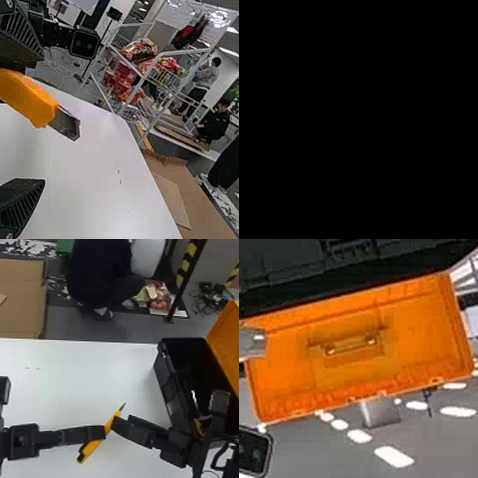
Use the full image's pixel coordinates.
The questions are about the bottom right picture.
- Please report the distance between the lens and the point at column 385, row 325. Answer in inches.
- 26.7 inches
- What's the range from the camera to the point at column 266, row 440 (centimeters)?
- 39.4 centimeters
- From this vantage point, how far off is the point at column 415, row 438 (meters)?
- 6.711 meters
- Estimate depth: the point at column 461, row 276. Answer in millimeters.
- 6381 millimeters
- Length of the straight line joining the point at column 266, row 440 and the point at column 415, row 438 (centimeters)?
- 651.4 centimeters
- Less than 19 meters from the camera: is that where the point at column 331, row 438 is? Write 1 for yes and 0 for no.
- 1
